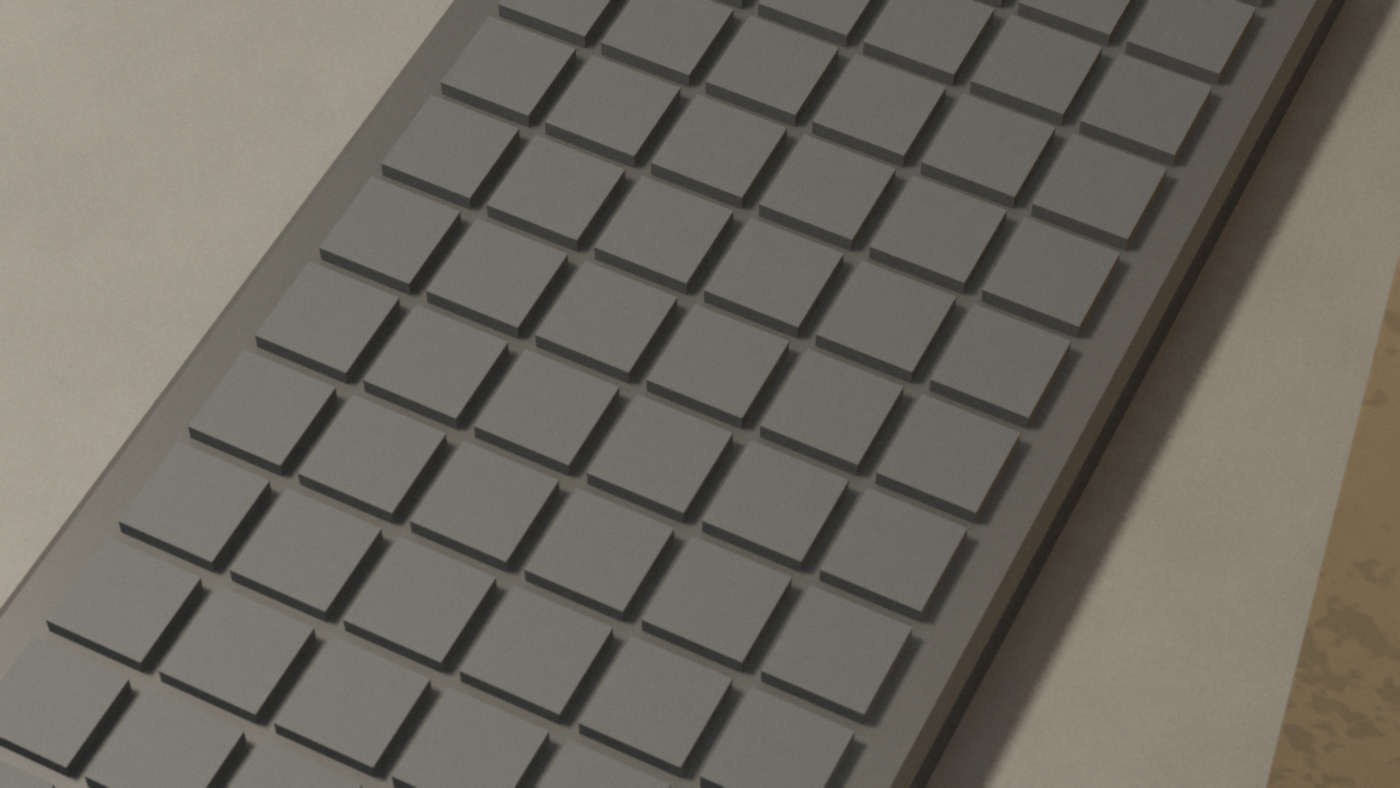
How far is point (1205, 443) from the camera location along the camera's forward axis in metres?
0.514

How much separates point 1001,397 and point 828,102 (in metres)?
0.063

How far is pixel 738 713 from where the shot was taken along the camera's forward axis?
467 millimetres

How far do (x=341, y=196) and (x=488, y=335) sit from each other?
0.039 metres

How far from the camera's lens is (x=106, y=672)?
0.472 meters

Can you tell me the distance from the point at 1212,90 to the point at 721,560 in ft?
0.398

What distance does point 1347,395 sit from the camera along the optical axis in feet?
1.703

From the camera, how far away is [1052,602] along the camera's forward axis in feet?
1.631

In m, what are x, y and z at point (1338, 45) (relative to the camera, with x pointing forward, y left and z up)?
(0.562, -0.107, 0.059)

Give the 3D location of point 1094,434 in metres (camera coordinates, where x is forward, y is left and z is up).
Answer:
(0.500, -0.059, -0.006)

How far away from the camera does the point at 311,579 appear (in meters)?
0.481

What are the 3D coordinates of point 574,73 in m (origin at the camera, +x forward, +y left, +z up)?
(0.542, 0.020, 0.052)

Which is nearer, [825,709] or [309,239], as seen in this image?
[825,709]

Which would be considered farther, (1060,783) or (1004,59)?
(1004,59)

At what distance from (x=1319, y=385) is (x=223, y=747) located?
17.9 centimetres

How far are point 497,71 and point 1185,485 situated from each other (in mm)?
128

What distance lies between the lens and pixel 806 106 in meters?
0.536

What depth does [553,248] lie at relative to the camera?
51.6 cm

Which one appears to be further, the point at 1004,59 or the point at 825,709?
the point at 1004,59

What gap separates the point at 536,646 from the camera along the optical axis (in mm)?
474

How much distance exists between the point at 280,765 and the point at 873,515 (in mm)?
93
